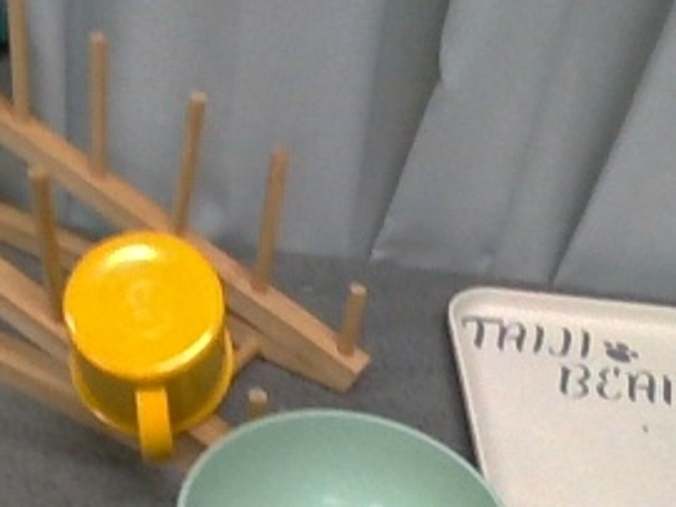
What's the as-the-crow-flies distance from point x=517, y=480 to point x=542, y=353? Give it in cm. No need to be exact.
13

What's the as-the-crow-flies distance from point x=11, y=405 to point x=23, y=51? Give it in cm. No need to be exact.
21

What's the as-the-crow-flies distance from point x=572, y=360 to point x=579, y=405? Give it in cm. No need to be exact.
5

